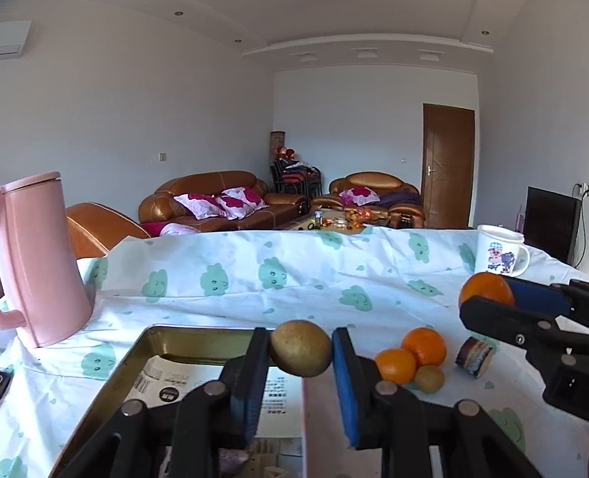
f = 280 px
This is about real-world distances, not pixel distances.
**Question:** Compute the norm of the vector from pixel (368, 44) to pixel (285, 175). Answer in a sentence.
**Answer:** My estimate is 2.44 metres.

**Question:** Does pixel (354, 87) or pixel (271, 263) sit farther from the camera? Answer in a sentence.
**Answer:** I think pixel (354, 87).

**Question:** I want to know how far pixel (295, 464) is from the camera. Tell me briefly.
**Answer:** 0.14 metres or so.

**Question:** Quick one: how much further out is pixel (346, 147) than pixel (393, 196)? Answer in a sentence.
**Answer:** My estimate is 0.78 metres.

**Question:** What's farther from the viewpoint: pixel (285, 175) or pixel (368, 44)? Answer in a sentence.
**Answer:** Pixel (285, 175) is further away.

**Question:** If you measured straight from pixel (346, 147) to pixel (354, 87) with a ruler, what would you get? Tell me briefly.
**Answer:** Close to 1.08 metres.

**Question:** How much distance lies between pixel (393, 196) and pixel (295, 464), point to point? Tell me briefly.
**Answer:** About 3.76 metres, straight-line.

